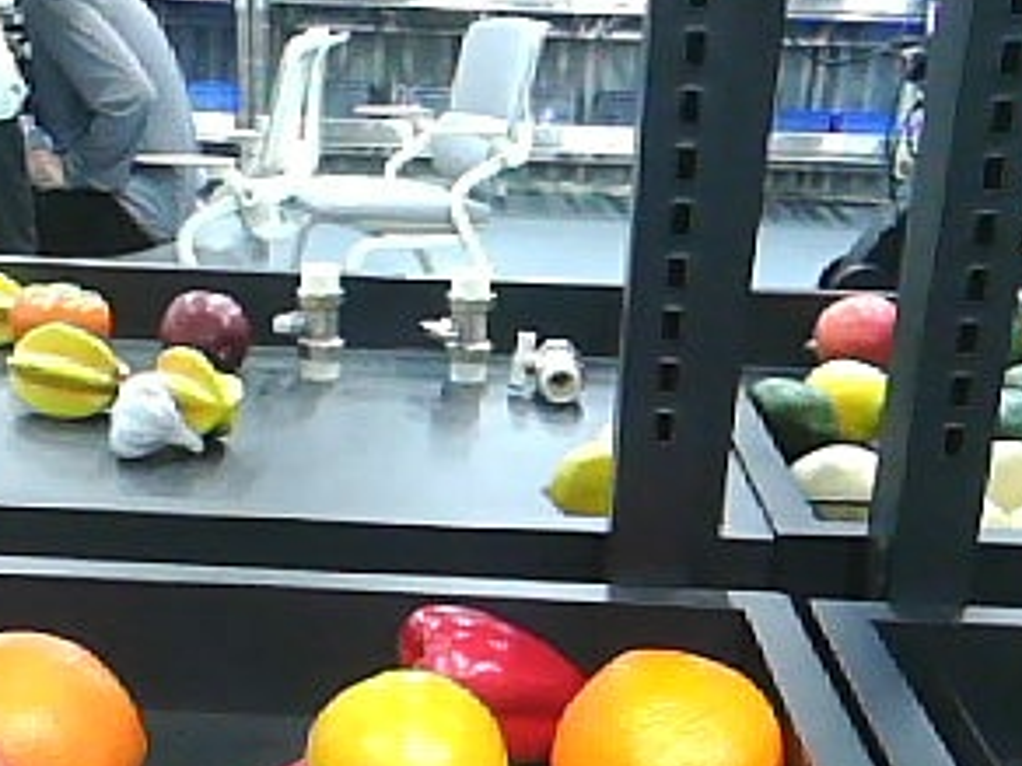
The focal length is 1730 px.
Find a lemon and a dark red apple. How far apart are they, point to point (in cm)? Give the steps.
Lemon: at (407, 764), depth ≈ 67.6 cm
Dark red apple: at (204, 323), depth ≈ 146.4 cm
Gap in the image plane ≈ 35.0 cm
Depth gap = 146.4 - 67.6 = 78.8 cm
Total distance = sqrt(gap in the image plane^2 + depth gap^2) = sqrt(35.0^2 + 78.8^2) = 86.2 cm
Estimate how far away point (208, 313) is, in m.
1.465
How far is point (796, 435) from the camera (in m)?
1.291
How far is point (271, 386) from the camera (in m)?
1.477
